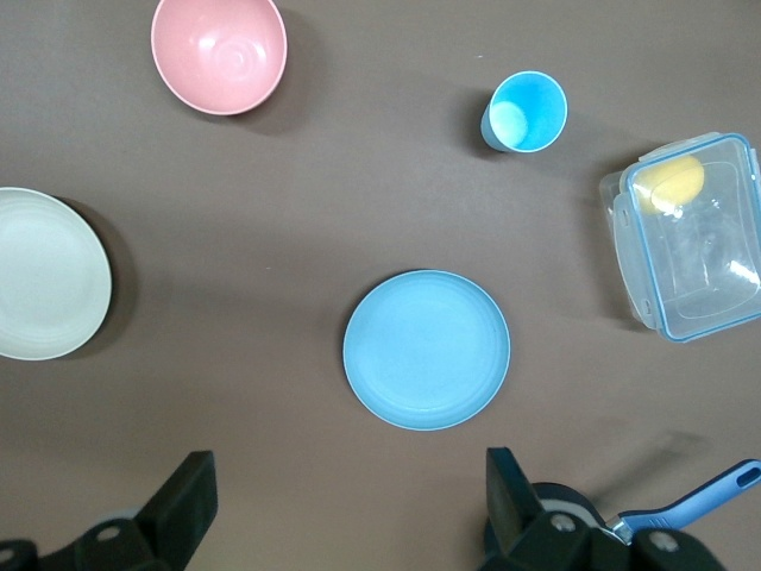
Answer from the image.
**Question:** teleop here, will the blue plate at (426,342) fit between the pads at 40 cm open? Return JSON.
**Answer:** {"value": true}

**Question:** what is distance of the blue plate at (426,342) to the camera
Give it in centimetres. Return JSON.
**Answer:** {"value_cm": 56.2}

